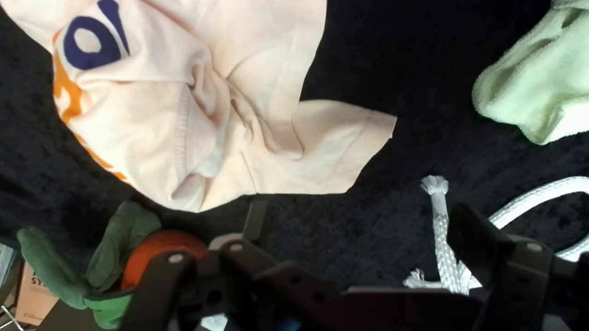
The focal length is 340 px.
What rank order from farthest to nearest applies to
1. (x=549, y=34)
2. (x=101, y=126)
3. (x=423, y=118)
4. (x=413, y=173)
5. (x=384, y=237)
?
(x=384, y=237)
(x=413, y=173)
(x=423, y=118)
(x=549, y=34)
(x=101, y=126)

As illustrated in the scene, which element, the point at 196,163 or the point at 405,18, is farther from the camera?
the point at 405,18

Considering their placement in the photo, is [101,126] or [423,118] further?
[423,118]

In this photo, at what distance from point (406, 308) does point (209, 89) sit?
16.1 cm

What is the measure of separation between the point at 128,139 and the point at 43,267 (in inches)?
6.40

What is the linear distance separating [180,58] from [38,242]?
200mm

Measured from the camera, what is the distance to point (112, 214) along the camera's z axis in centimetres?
31.6

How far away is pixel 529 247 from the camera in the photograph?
0.116 m

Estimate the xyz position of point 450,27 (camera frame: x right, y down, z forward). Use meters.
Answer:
(0.113, -0.102, 0.246)

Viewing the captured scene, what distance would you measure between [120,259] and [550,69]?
1.182 feet

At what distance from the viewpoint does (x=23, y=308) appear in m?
0.839

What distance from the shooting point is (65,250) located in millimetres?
334

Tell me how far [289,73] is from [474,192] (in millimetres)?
202

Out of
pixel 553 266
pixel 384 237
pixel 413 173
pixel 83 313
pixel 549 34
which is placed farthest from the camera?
pixel 83 313

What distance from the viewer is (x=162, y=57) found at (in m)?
0.170

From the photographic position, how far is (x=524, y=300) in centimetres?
8.4

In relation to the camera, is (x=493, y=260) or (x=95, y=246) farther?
(x=95, y=246)

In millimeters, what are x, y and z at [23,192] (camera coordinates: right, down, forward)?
(-244, 22, 304)

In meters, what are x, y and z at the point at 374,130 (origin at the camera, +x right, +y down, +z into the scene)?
(0.061, -0.029, 0.262)

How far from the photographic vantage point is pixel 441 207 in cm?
28.2

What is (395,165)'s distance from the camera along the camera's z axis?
29.4cm

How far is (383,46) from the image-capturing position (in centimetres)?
25.2

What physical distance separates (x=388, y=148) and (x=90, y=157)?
0.256 m
